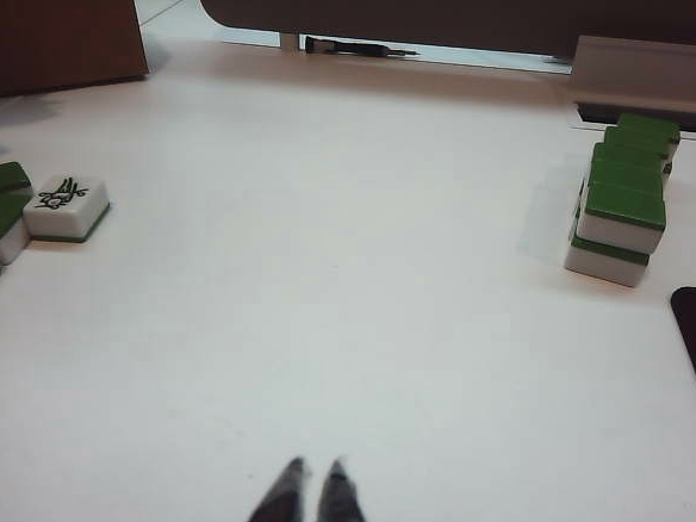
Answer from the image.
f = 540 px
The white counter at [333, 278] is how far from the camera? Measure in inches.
12.6 inches
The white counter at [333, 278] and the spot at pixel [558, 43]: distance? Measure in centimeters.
44.1 centimeters
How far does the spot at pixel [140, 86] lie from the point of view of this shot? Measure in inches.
21.5 inches
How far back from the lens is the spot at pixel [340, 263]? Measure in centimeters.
33.0 centimeters
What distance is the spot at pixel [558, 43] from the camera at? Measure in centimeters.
59.3 centimeters
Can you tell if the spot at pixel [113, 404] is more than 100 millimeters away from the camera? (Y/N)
Y
